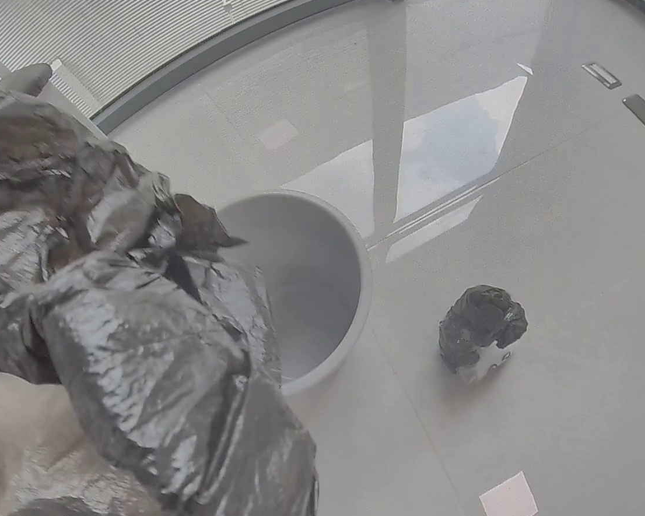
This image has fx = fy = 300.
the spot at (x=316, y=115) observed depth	0.75 meters
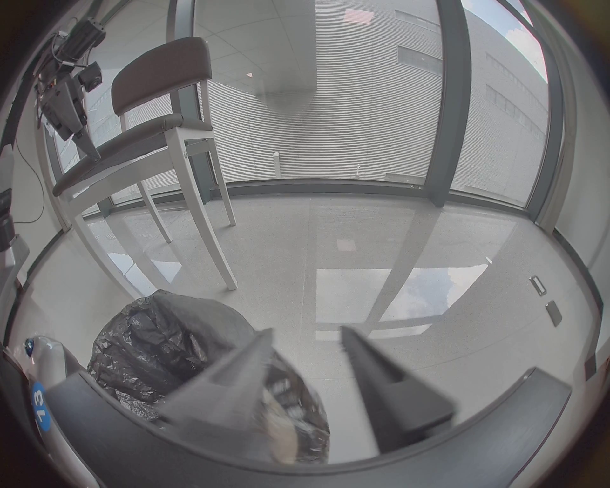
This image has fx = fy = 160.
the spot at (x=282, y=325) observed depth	0.37 meters
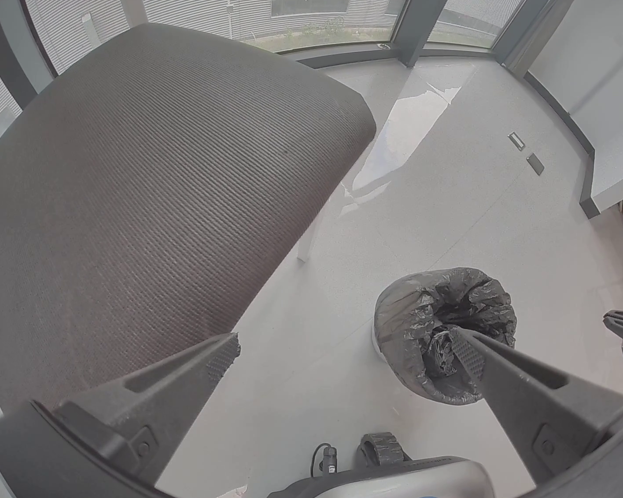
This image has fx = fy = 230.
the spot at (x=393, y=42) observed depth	0.86 meters
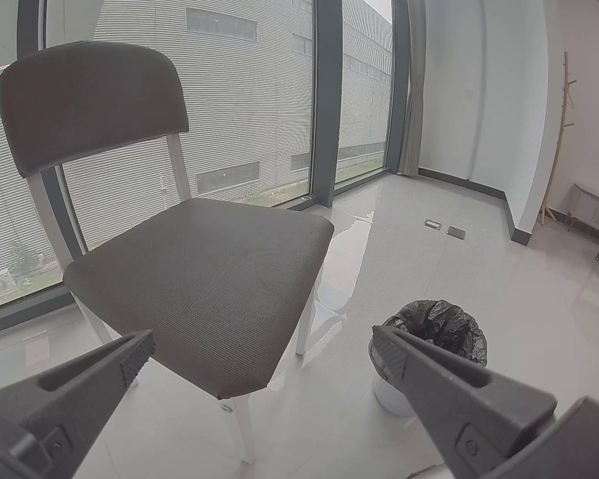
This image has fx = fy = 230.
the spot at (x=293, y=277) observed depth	0.31 meters
